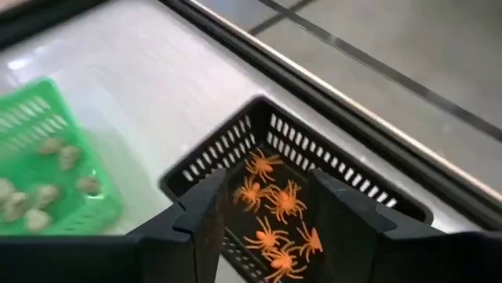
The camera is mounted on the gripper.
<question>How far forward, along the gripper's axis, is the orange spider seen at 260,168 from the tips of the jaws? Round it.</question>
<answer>12 cm more.</answer>
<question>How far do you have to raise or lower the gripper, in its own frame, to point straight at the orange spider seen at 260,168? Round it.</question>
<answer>You'd move 5 cm down.</answer>
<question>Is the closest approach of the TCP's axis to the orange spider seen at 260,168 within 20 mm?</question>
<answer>No</answer>
